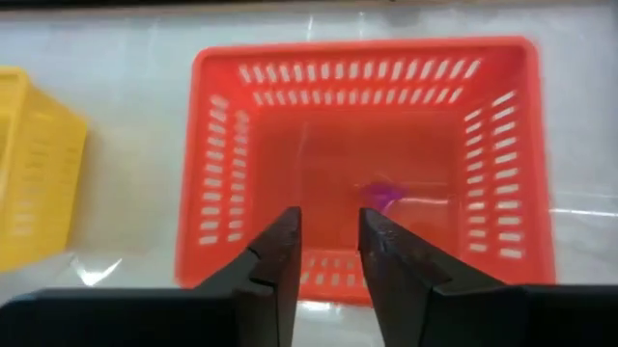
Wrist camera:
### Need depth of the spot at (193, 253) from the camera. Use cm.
Roughly 14.2 cm from the viewpoint.

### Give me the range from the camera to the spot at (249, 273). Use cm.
That's 6.3 cm.

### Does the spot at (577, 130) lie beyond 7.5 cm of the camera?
Yes

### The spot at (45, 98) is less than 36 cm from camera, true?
Yes

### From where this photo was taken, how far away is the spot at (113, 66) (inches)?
About 8.8 in.

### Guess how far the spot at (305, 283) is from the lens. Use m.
About 0.139 m from the camera.

